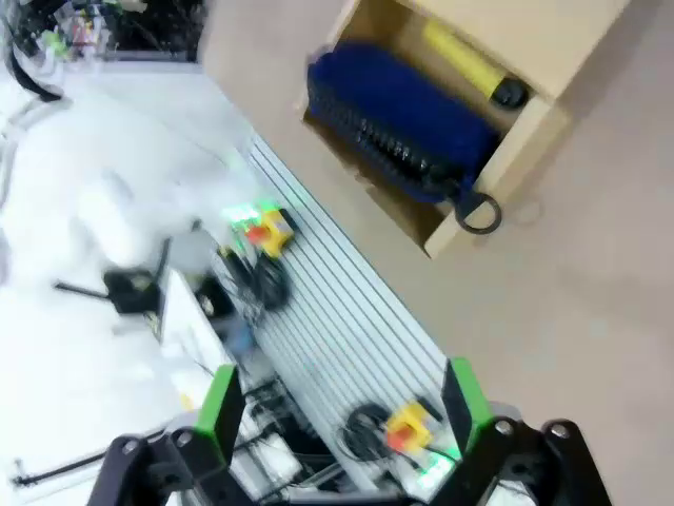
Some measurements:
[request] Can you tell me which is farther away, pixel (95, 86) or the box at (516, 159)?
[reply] pixel (95, 86)
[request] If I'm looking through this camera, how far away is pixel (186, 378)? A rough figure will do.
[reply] 1286 millimeters
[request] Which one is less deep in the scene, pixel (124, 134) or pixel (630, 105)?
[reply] pixel (630, 105)
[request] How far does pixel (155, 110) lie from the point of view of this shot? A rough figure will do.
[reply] 1547 millimeters
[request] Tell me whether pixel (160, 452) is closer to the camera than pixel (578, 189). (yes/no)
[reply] yes
